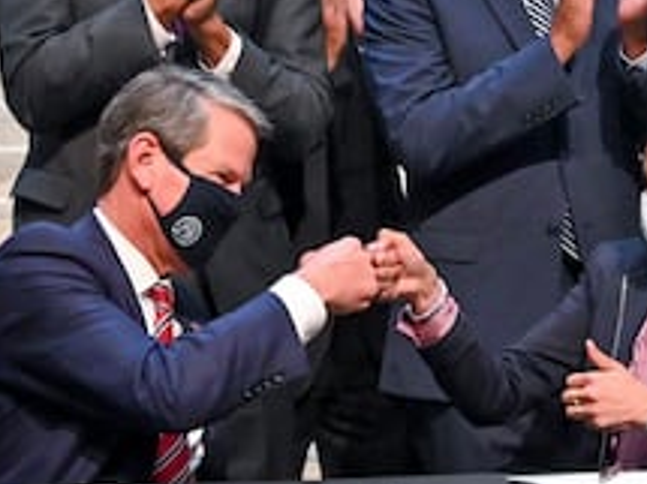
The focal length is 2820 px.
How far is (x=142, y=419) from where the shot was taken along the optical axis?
378 cm

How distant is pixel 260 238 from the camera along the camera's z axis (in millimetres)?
4642

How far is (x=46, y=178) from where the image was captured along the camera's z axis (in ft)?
14.9

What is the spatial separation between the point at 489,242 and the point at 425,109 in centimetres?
24

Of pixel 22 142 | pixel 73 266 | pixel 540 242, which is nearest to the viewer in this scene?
pixel 73 266

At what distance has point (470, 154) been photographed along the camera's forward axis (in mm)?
4496

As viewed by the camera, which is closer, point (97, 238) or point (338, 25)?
point (97, 238)

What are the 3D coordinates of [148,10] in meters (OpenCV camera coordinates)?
(-0.27, -0.36, 4.36)

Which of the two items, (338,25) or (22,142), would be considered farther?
(22,142)

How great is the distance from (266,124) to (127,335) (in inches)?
16.7

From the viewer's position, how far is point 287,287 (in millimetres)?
3837

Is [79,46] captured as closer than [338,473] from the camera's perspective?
Yes

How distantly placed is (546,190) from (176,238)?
34.7 inches

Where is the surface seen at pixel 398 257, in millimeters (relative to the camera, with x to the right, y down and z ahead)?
(106, 21, 3978)

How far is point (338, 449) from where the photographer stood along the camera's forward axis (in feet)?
16.8

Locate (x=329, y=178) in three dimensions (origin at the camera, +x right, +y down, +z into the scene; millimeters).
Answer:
(11, -113, 5050)

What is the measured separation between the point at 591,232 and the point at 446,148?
28 cm

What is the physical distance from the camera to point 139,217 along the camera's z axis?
3954mm

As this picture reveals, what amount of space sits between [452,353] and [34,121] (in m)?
0.86

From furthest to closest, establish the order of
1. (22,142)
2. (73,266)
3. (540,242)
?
1. (22,142)
2. (540,242)
3. (73,266)

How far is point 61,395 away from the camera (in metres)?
3.86

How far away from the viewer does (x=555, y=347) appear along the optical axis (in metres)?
4.37

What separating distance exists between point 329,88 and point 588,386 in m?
0.96
